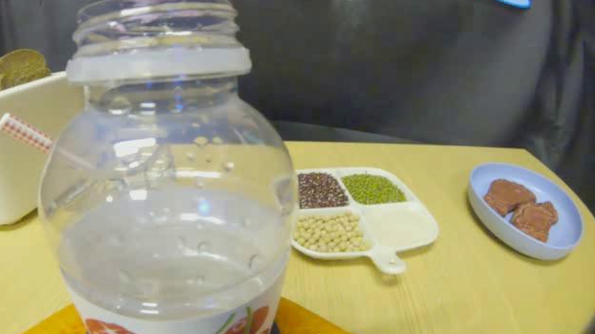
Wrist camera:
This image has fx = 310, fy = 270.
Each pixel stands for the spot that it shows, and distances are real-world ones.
The point at (309, 33) and the point at (19, 100) sit about twenty inches from each other.
Of the pair the point at (309, 33) and the point at (303, 283), the one farther out is the point at (309, 33).
Comparing how far the point at (11, 187) and the point at (221, 62) are from the camera, the farther is the point at (11, 187).
Measured from the camera, the closer of the point at (19, 100) and the point at (210, 115) is the point at (210, 115).
The point at (303, 283) lies at a distance from the point at (217, 215) of about seven inches.
Going straight from the point at (221, 62) to the point at (11, 187) covers thirteen inches.
